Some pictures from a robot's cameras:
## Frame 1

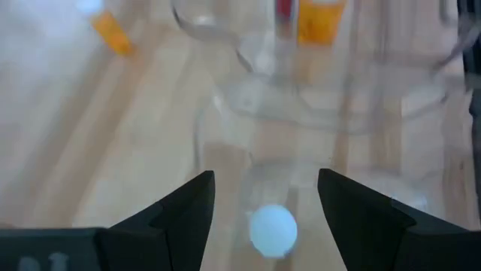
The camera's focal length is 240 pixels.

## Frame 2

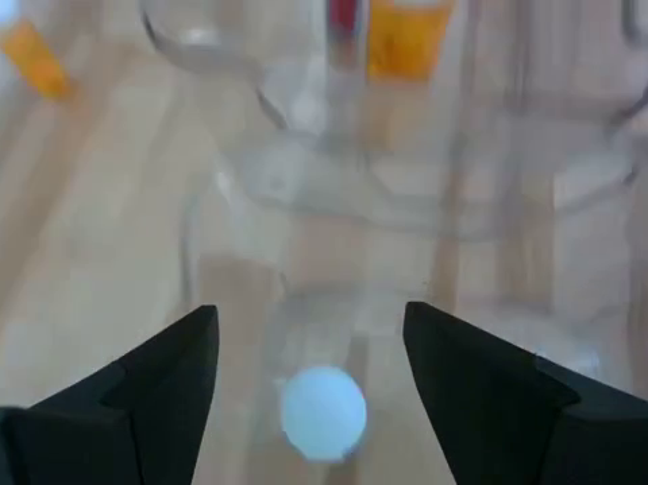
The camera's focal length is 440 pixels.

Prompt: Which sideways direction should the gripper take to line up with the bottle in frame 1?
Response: left

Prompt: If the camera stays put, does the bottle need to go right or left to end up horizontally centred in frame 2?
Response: right

